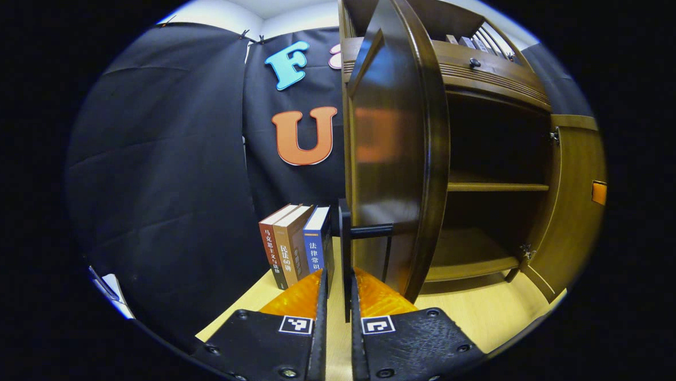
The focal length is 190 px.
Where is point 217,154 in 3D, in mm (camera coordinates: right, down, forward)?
(-515, -173, 641)

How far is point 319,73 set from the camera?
69.3 centimetres

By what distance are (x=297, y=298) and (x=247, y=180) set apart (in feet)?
2.74

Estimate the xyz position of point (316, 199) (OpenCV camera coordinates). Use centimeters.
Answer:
(-10.2, 4.9, 86.0)

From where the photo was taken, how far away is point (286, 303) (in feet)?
0.27

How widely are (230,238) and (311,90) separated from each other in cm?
85.5

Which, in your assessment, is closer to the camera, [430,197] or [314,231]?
[430,197]

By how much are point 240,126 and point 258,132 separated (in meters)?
0.10

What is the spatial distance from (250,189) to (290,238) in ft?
1.94

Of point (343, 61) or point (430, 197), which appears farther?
point (343, 61)

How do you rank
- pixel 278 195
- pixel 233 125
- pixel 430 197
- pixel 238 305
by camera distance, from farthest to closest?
pixel 278 195
pixel 233 125
pixel 238 305
pixel 430 197

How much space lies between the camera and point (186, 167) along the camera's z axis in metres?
0.52

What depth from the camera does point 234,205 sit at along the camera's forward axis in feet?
2.43

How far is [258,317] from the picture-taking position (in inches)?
2.35

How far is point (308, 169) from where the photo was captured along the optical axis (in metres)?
0.81

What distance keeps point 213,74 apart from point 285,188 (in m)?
0.74

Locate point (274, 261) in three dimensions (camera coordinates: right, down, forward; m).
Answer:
(-0.170, 0.215, 0.435)

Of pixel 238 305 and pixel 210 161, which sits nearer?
pixel 238 305

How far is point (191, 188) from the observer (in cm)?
54.5

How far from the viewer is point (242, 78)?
66.3cm

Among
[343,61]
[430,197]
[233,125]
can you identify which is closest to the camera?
[430,197]

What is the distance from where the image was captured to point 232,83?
0.62 meters

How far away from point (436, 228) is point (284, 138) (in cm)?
79.7
